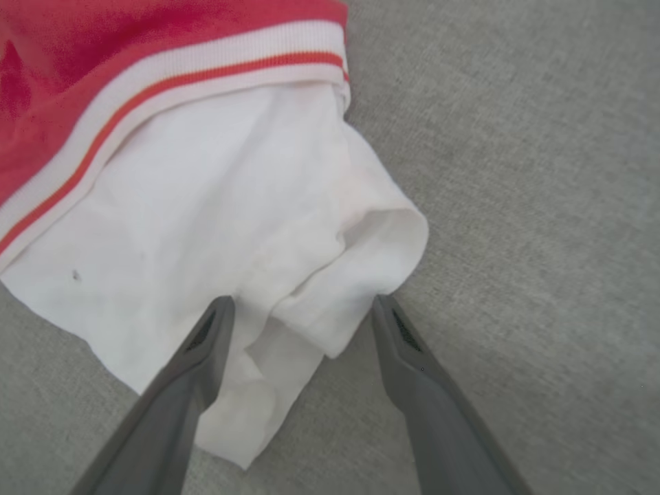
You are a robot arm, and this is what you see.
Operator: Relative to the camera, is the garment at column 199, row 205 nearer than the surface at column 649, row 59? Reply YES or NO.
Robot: YES
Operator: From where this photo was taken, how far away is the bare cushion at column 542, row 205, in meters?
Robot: Maybe 0.115 m.
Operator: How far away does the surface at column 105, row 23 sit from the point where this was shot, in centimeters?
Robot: Approximately 9.7 cm.
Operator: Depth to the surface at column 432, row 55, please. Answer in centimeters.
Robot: 12.6 cm.
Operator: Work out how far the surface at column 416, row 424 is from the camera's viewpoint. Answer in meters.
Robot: Looks like 0.076 m.
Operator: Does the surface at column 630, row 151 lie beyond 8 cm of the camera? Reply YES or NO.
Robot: YES
